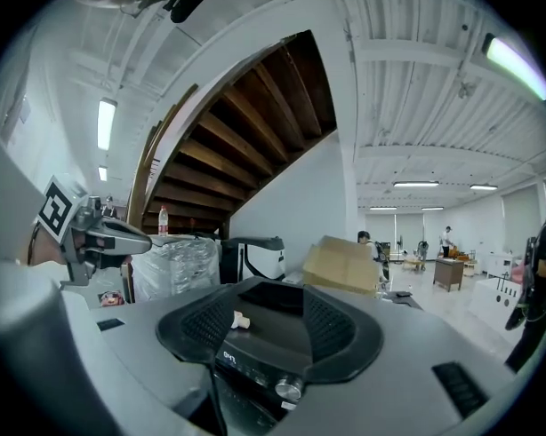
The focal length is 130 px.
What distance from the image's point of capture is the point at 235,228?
2065 mm

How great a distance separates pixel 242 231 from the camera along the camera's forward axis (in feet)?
6.570

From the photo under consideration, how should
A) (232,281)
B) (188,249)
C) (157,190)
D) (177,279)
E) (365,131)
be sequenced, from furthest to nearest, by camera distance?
(365,131)
(232,281)
(157,190)
(188,249)
(177,279)

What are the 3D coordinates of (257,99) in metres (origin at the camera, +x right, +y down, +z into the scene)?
(-0.123, -0.956, 0.869)

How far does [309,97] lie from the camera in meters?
1.058

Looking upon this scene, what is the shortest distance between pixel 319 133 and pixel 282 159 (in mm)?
569

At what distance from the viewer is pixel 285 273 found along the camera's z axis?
1626mm

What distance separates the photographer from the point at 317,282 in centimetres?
89.6

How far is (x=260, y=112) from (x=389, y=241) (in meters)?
6.671

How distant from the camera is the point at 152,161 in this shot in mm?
1070

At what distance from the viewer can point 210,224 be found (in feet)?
6.679

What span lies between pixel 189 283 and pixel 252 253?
67.0 cm

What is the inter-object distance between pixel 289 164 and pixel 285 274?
1.442m

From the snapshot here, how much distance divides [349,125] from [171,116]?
5.941 ft

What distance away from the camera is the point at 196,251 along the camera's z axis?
0.796 meters

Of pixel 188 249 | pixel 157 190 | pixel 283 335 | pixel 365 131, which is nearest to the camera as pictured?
pixel 283 335

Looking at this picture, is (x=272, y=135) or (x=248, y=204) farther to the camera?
(x=248, y=204)

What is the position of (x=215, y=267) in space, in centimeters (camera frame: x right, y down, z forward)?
(-44.3, 38.6, 95.5)

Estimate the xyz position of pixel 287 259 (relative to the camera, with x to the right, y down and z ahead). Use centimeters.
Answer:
(18.8, 53.6, 166.9)

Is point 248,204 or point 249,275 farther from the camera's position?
point 248,204

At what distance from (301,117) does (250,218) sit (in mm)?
1450

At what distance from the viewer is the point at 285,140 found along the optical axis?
1424 millimetres

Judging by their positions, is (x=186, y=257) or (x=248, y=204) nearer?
(x=186, y=257)
